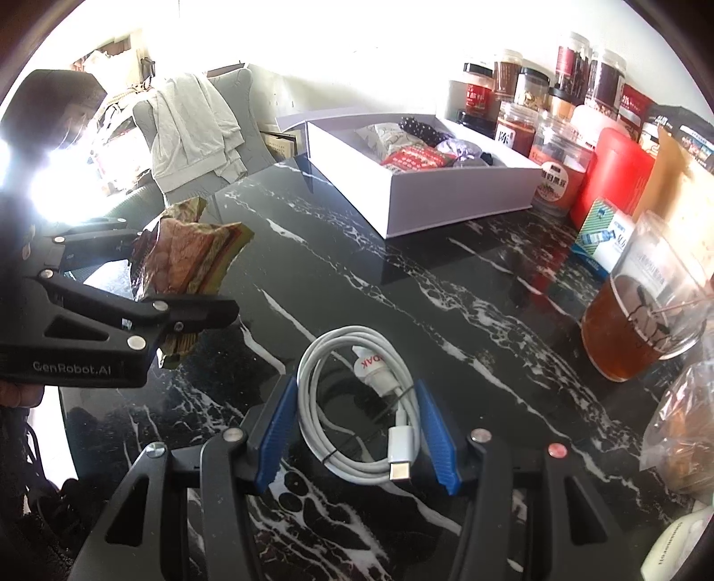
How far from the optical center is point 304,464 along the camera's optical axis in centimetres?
12.1

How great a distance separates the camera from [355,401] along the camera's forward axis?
143 millimetres

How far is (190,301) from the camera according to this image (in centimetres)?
11.3

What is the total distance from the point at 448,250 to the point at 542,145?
226 mm

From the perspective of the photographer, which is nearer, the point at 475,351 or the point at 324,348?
the point at 324,348

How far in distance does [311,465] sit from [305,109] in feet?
3.277

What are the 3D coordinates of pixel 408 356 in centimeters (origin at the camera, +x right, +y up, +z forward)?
(3.1, -3.0, 16.1)

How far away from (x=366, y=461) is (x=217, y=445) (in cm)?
8.2

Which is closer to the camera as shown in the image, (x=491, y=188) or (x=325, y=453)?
(x=325, y=453)

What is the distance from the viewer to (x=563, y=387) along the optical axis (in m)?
0.142

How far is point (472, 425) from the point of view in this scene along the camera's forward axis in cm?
13.2

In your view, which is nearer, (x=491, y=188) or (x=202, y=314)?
(x=202, y=314)

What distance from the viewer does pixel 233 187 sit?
0.313 meters

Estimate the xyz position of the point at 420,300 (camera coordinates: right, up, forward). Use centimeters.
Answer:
(4.5, 0.4, 19.0)

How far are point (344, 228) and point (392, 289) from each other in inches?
3.35

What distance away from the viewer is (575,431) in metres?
0.121

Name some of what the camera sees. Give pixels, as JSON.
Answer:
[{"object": "coiled white USB cable", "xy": [357, 402]}]

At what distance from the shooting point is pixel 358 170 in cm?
23.0
